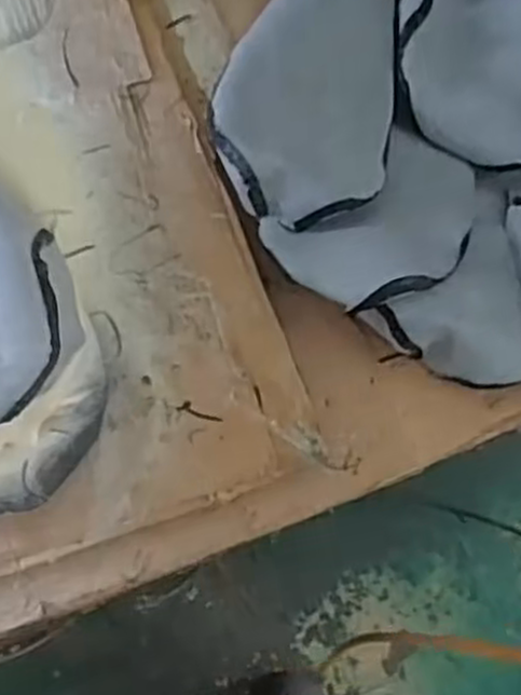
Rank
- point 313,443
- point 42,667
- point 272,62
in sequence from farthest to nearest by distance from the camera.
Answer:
point 42,667, point 272,62, point 313,443

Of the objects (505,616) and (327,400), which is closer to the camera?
(327,400)

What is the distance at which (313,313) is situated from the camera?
2.312ft

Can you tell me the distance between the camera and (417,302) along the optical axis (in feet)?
2.159

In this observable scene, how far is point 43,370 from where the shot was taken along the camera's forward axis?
0.512m

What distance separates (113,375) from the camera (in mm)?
657

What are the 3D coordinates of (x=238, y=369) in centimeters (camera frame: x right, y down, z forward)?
(-1.8, 1.8, 66.5)

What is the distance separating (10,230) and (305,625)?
1.007 meters

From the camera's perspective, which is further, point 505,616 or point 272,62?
point 505,616

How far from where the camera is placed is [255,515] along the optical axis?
0.671 meters

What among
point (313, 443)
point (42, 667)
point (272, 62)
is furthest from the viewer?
point (42, 667)

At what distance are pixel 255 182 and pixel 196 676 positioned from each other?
0.951 m

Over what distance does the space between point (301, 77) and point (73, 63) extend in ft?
0.659

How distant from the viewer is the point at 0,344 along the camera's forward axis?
51.2 centimetres

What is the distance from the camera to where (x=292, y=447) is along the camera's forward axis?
2.118 ft

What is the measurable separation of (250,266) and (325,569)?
843mm

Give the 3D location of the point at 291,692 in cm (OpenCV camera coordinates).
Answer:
(4.9, 53.8, 126.9)

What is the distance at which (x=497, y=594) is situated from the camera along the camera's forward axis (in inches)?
55.81

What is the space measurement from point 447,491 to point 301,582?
301 mm

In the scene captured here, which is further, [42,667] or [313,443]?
[42,667]

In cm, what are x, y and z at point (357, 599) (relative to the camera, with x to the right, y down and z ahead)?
(16.4, 42.6, 139.2)

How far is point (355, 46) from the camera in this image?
764 millimetres

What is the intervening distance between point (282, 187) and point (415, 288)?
13.2 cm
